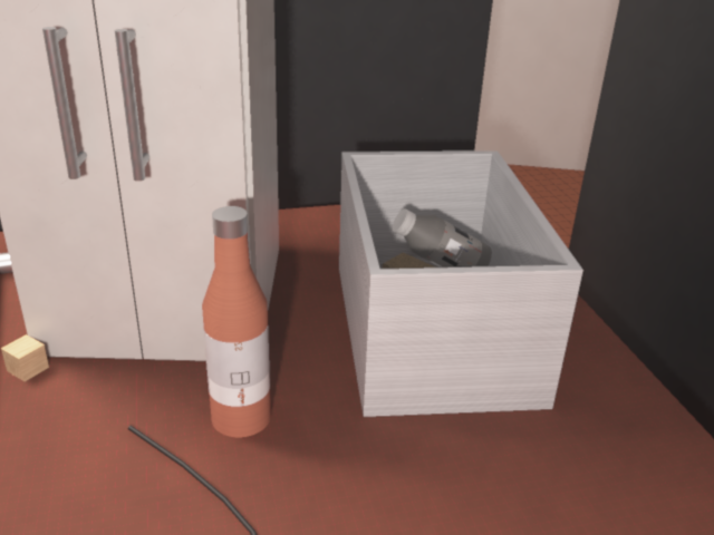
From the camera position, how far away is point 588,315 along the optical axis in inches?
36.94

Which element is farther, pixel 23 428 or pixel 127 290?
pixel 127 290

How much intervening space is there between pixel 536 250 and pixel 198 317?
1.212 ft

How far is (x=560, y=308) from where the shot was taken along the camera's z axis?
0.72 meters

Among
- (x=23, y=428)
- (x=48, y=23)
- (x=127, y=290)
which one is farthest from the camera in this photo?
(x=127, y=290)

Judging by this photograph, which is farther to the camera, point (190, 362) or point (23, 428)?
point (190, 362)

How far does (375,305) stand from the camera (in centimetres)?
69.4

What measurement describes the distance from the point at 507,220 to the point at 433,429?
28.1cm

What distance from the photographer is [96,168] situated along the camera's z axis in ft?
2.33

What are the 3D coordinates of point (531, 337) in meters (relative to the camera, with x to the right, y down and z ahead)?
(0.172, 0.069, 0.732)

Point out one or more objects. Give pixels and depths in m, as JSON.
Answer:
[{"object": "cube", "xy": [25, 358], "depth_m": 0.780}, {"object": "bottle", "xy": [441, 241], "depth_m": 0.870}]

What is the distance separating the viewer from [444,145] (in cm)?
127.7

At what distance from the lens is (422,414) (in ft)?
2.52

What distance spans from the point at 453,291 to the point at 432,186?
0.29m

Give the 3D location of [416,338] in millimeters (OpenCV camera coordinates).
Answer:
(58, 69, 718)

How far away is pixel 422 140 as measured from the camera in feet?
4.14

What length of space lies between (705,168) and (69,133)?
0.80 m

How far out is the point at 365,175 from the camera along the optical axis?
941mm
